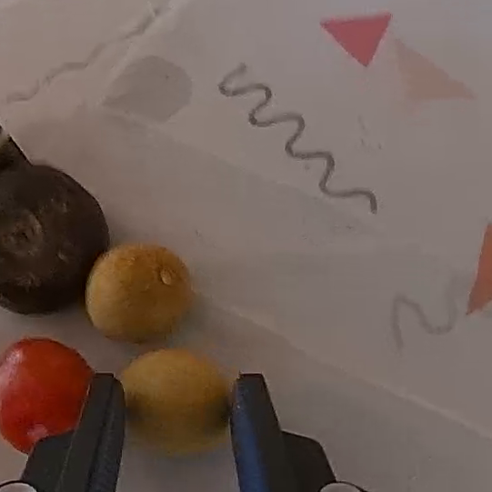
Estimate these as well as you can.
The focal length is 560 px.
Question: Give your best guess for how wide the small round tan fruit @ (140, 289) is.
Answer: Roughly 27 millimetres.

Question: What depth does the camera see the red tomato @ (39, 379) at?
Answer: It's about 131 millimetres away.

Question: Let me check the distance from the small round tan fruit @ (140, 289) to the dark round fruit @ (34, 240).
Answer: About 34 millimetres.

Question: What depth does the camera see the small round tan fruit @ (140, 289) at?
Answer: The camera is 135 millimetres from the small round tan fruit @ (140, 289).

